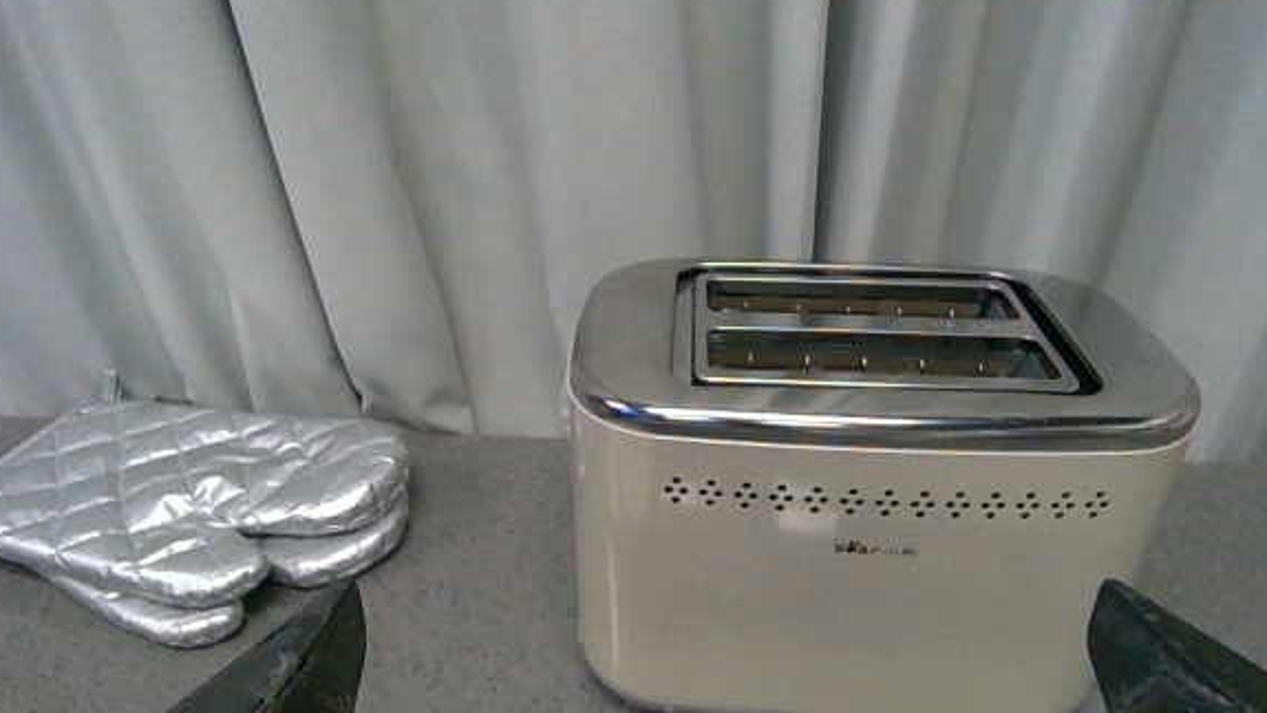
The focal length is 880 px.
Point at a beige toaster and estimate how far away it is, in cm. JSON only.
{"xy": [866, 484], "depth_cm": 33.0}
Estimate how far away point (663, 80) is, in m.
0.499
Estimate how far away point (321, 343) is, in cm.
59.7
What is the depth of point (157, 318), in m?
0.608
